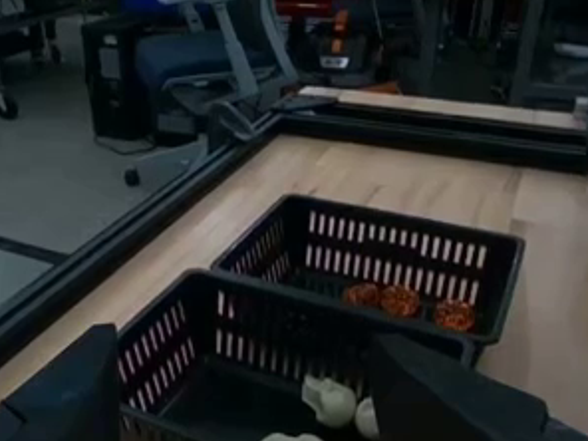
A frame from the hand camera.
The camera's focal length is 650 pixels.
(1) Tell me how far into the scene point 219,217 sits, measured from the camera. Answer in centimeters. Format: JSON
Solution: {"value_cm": 53.1}
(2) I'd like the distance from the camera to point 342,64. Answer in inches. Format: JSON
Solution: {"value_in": 93.7}
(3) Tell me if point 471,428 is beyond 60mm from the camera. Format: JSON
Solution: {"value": true}
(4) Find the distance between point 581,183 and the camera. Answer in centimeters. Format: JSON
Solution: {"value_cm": 59.8}
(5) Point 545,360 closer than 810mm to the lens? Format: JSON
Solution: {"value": true}
